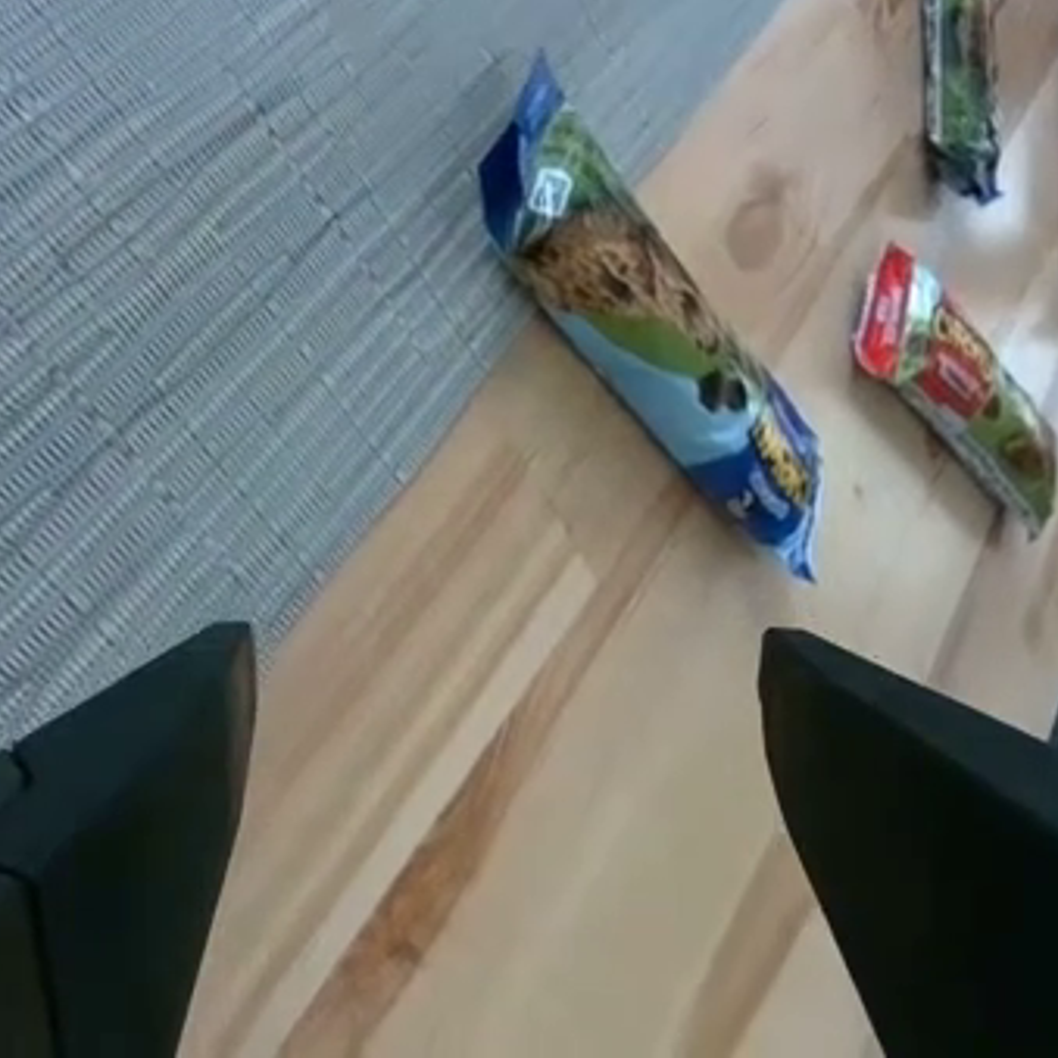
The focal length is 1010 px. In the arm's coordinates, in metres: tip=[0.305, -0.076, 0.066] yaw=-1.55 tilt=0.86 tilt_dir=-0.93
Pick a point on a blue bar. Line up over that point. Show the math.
Blue bar: pixel (650, 307)
Going straight down, the gripper lands at: (212, 661)
Offset right in the image: about 0.080 m
Offset up in the image: about 0.066 m
Image right, in the arm's axes = (cos(yaw), sin(yaw)) = (cos(-1.55), sin(-1.55)) = (0.021, -1.000)
Image up, in the arm's axes = (-sin(yaw), cos(yaw)) = (1.000, 0.021)
Move = offset right * image right + offset up * image up = 0.080 * (0.021, -1.000) + 0.066 * (1.000, 0.021) = (0.068, -0.079) m
New position = tip + move = (0.305, -0.076) + (0.068, -0.079) = (0.373, -0.155) m
Distance to move = sqrt(0.068^2 + (-0.079)^2) = 0.104 m
Already lined up (within 0.02 m)? 0.104 >= 0.02, so no
